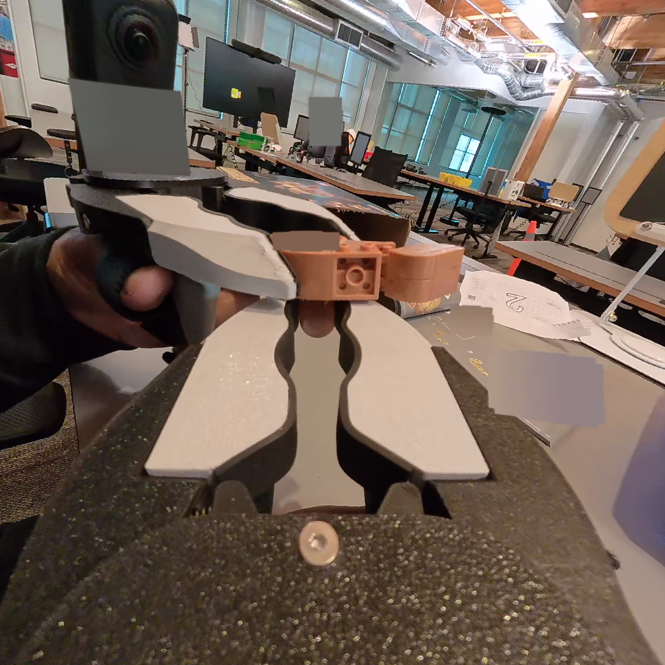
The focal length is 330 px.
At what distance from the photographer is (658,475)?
28.7 centimetres

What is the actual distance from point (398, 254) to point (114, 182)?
0.133 metres

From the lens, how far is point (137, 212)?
0.375 feet

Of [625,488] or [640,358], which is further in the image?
[640,358]

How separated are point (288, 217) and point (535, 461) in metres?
0.123

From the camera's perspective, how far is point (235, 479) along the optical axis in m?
0.066

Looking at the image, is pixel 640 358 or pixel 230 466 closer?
pixel 230 466

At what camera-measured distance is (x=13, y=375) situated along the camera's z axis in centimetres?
18.9

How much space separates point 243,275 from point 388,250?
48mm

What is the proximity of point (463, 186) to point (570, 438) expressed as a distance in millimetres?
4916

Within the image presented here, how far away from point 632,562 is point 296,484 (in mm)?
204

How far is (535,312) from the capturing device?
52.6 cm

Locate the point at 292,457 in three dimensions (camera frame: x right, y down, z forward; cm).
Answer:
(-1.0, 2.8, 7.9)

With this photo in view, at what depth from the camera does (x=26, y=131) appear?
0.367 metres

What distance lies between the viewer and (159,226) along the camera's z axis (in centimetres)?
10.8

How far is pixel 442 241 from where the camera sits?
4.819m

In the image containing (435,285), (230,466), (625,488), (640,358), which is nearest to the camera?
(230,466)

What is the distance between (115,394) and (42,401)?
0.166 m

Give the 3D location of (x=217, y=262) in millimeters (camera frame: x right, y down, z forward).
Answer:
(-37, -23, 102)

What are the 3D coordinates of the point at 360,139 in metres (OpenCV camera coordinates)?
(0.279, -2.026, 3.350)

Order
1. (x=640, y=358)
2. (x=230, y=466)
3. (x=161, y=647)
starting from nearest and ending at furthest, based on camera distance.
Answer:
(x=161, y=647) → (x=230, y=466) → (x=640, y=358)

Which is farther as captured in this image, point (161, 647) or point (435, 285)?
point (435, 285)

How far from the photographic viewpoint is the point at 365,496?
0.203 m
